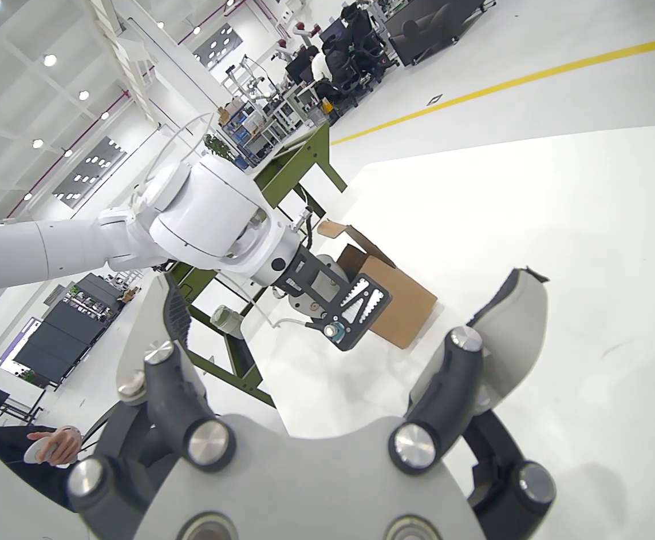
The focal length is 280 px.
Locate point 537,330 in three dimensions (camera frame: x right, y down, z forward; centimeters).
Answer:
(5.5, 1.6, 7.2)

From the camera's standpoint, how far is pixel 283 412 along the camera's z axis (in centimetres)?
45.0

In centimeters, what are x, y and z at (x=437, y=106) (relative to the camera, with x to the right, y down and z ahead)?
(102.0, -154.1, 245.9)

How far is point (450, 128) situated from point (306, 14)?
17.775 ft

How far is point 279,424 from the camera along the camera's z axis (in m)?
1.24

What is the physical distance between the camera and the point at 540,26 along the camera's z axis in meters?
2.04

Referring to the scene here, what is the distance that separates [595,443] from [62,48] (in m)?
6.39

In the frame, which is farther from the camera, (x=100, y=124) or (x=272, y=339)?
(x=100, y=124)

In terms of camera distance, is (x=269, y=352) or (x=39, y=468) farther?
(x=39, y=468)

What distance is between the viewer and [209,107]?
4.78m

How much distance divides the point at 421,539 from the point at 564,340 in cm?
29.2

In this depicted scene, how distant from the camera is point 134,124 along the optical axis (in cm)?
567.5

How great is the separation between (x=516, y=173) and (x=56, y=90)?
677.8 cm

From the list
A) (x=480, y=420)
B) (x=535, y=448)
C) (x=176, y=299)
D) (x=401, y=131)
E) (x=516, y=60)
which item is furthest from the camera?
(x=401, y=131)

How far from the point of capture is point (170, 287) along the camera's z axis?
9.8 centimetres

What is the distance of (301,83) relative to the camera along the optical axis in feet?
14.23

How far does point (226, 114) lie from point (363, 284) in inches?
241.77

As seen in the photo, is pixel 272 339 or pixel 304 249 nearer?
pixel 304 249

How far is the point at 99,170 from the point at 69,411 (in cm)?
489.7

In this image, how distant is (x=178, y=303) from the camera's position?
0.10 m

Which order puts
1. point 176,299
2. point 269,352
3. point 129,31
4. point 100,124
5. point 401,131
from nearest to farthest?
point 176,299 → point 269,352 → point 401,131 → point 129,31 → point 100,124

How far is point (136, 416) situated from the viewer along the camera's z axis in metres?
0.07

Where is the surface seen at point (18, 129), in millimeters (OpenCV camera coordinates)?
(-5291, -2389, 3956)
